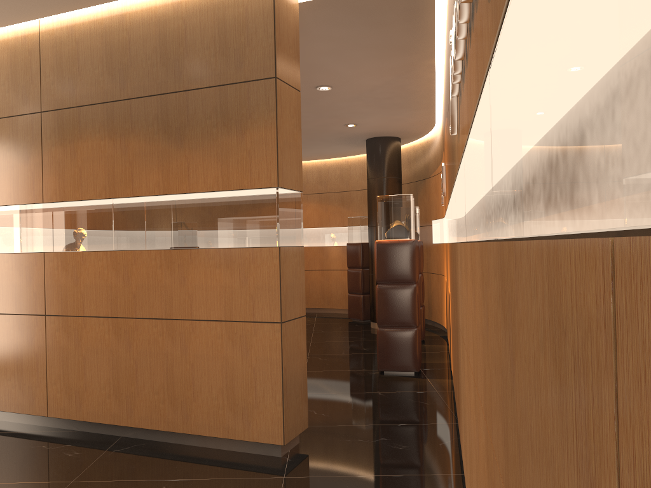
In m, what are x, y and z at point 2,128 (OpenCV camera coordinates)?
(-2.74, -0.98, 4.78)

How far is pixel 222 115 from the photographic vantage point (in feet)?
13.1

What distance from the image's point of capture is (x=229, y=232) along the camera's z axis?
3.97 metres

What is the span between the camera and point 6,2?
13.7 feet

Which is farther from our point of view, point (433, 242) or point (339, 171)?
point (339, 171)

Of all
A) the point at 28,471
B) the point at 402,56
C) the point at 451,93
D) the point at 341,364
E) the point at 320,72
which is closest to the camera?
the point at 451,93

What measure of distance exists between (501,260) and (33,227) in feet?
14.8

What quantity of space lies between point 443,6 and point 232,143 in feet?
6.88

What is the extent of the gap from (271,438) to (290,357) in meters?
0.55

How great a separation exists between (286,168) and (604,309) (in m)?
3.58

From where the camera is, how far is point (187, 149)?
4.09 meters

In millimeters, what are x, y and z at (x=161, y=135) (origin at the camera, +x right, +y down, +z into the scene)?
(-1211, -802, 4172)

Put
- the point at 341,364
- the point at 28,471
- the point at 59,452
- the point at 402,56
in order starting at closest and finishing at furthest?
the point at 28,471
the point at 59,452
the point at 402,56
the point at 341,364

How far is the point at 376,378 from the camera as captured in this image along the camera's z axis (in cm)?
611

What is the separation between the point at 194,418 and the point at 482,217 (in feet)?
10.3

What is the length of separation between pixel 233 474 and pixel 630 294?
361 centimetres

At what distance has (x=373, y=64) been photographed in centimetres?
582

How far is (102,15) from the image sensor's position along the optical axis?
438 centimetres

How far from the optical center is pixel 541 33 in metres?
0.68

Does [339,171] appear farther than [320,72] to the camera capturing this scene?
Yes

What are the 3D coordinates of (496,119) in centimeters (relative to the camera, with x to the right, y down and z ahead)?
(36, -27, 120)

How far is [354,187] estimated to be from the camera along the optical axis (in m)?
11.8

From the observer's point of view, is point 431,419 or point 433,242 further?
point 433,242
